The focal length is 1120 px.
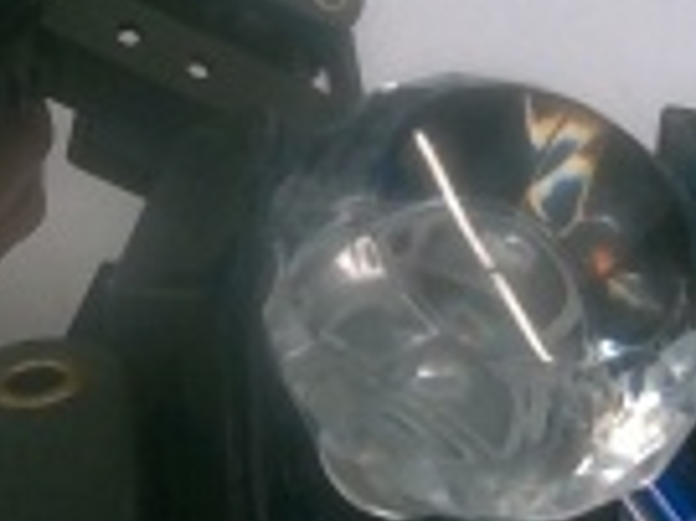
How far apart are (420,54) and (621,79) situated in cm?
6.0

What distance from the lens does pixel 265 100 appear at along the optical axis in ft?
0.512

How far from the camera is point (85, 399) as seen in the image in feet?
0.225

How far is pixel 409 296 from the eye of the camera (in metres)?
0.080

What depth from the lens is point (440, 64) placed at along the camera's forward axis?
329 mm

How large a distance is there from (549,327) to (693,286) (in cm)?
1.2

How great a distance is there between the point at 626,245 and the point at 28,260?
0.230 m

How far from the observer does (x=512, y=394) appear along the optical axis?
0.078 m

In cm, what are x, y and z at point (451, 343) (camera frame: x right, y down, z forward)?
(0.7, 0.6, 7.9)

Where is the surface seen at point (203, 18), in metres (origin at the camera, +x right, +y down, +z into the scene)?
(-0.021, -0.035, 0.159)

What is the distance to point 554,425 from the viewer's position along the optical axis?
0.078 meters

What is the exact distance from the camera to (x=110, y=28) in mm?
152

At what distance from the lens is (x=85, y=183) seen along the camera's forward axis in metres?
0.306

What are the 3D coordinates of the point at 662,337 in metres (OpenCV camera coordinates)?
(0.023, 0.005, 0.080)

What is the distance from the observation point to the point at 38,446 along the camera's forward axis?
0.065 m
